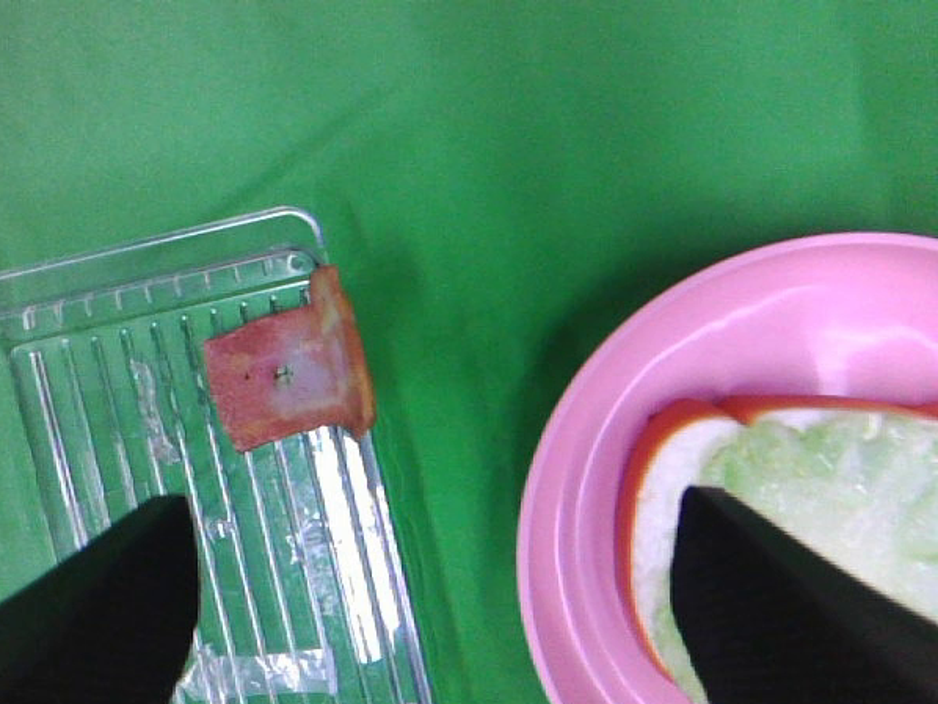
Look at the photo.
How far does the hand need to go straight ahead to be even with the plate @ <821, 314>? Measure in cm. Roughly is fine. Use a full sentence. Only counting the approach direction, the plate @ <821, 314> is forward of the fingertip plane by 14 cm.
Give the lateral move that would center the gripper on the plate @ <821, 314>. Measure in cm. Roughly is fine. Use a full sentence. Taken left-right from the claw, the plate @ <821, 314> is located 13 cm right.
